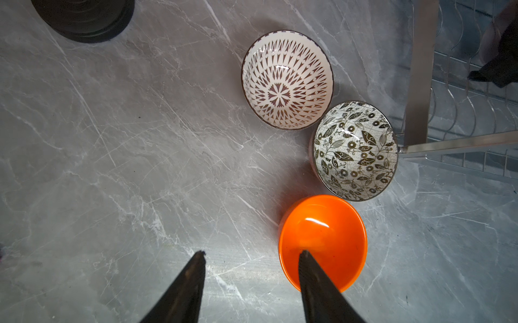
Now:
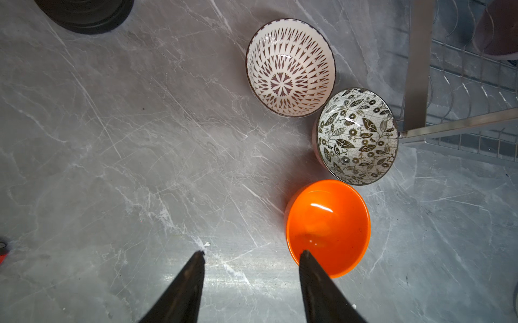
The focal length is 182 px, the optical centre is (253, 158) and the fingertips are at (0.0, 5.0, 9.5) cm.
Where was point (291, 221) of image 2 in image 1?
[285, 236]
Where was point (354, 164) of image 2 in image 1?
[353, 177]
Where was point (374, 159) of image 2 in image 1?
[372, 173]
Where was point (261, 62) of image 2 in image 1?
[258, 72]
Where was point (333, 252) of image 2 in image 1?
[328, 268]
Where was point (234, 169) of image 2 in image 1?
[229, 179]
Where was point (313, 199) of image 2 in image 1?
[308, 213]
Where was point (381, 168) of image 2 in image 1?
[380, 183]
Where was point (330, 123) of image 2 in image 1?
[328, 135]
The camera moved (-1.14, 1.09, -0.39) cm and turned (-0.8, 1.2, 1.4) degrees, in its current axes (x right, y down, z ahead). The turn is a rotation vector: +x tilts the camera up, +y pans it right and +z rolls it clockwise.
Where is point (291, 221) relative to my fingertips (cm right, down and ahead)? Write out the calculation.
Same point in image 1: (285, 236)
Lens distortion: small, but non-square pixels can throw off triangulation
Depth by eye ≈ 24.3 cm
Right of the camera ≈ 5.1 cm
Down from the camera ≈ 7.9 cm
Offset = (right, down, depth) - fingertips = (5.1, 7.9, 24.3) - (0.0, 5.0, 9.5) = (5.1, 2.9, 14.8) cm
Between the fingers? no
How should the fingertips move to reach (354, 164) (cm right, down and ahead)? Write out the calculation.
Same point in image 1: (353, 177)
Lens distortion: small
Corrected for the turn = (353, 177) rotated by (0.8, -1.2, -1.4) degrees = (348, 172)
Disparity in y = 172 - 164 = 8 px, too small to triangulate
Depth by eye ≈ 26.8 cm
Right of the camera ≈ 15.0 cm
Down from the camera ≈ 0.8 cm
Offset = (right, down, depth) - fingertips = (15.0, 0.8, 26.8) - (0.0, 5.0, 9.5) = (15.0, -4.2, 17.3) cm
Between the fingers? no
